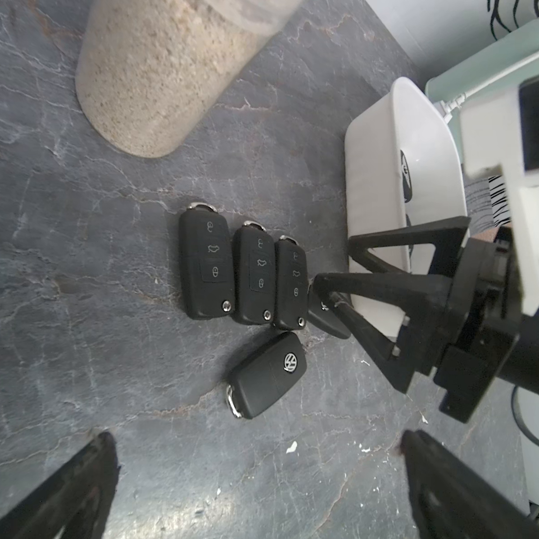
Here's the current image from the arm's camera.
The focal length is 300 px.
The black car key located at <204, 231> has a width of 3.3 centimeters.
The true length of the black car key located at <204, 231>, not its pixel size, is 6.9 centimeters.
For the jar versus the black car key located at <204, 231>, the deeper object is the black car key.
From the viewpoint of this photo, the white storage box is 26.6 centimeters away.
